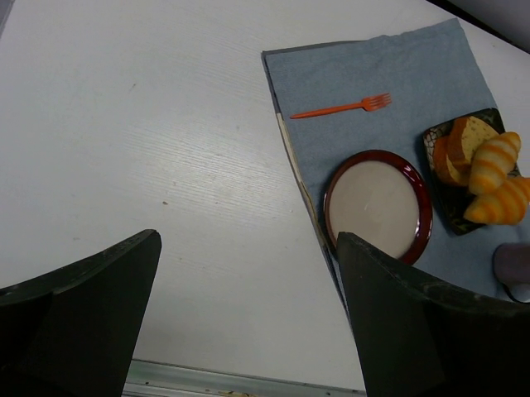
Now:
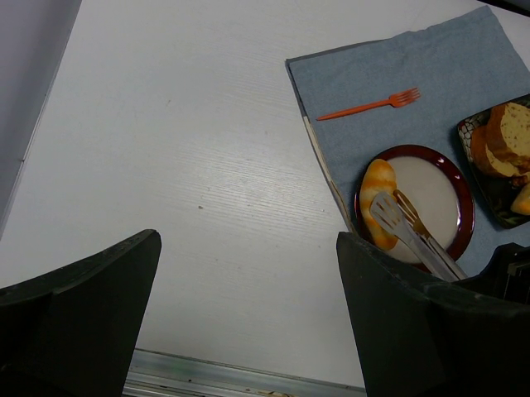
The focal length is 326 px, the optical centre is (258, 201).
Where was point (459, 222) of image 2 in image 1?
[417, 228]
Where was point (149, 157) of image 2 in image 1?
[109, 146]
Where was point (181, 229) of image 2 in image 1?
[143, 225]
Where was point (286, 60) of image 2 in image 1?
[263, 52]
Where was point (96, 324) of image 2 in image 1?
on the gripper
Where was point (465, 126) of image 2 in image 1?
[430, 135]
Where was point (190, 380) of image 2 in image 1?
[147, 383]
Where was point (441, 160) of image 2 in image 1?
[407, 168]
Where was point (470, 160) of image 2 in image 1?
[432, 167]
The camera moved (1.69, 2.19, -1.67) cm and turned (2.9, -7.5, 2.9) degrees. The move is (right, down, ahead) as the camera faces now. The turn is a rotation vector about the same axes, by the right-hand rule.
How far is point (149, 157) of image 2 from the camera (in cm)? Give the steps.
In image 1: (109, 146)
Lens distortion: small
Without the rotation = (109, 146) rotated by (-2.9, 7.5, -2.9) degrees = (157, 171)
Shift in y = 171 − 157 = 14 px
Pixels from centre = 171 − 201 = -30 px
Depth = (focal length × move down − pixels from centre × move ahead) / shift = (326 × 2.19 − (-30) × (-1.67)) / 14 = (713.94 − 50.1) / 14 = 663.84 / 14 = 47.4 cm
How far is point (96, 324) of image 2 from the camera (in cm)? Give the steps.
In image 1: it moves with the camera, so can't triangulate
Depth ≈ 9.4 cm
